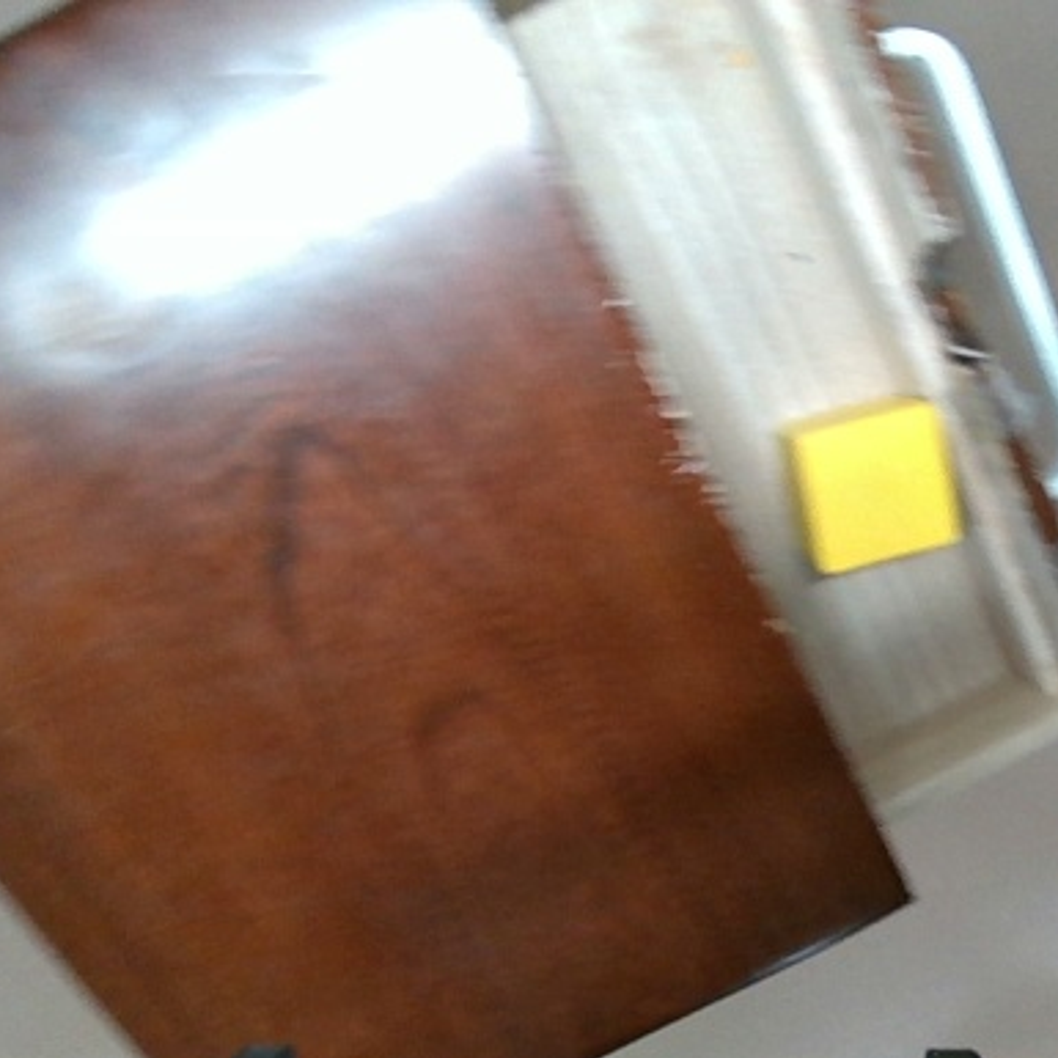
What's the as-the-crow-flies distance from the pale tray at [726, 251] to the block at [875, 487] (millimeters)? It's about 99 mm.
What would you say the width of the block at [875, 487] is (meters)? It's about 0.058 m across.
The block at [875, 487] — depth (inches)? Maybe 15.0 in.
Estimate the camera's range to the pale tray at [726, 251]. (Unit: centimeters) The pale tray at [726, 251] sits about 37.7 cm away.
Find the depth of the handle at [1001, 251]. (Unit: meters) That's 0.362 m.
